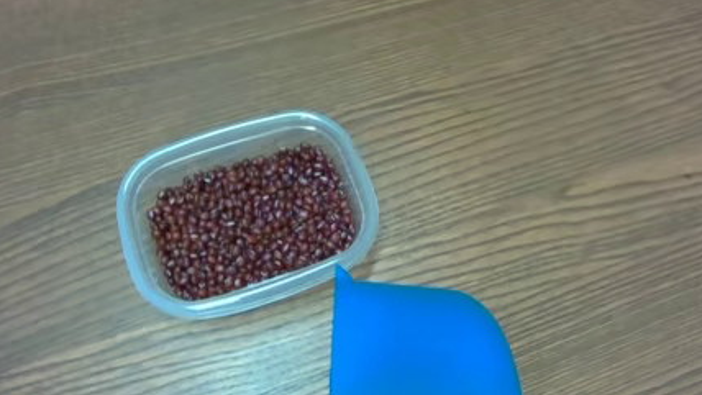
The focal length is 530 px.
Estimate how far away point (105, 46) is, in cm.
44.9
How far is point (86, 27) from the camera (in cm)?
45.3
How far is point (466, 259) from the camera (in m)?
0.41
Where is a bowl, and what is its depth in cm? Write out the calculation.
Position in the image: (251, 138)
Endpoints: (125, 255), (368, 174)
Size in the image = √((368 - 125)² + (255 - 174)²) = 256 px
Real size ≈ 16.1 cm
Depth = focal length · real size / size in the image = 530 · 16.1 / 256 = 33.3 cm
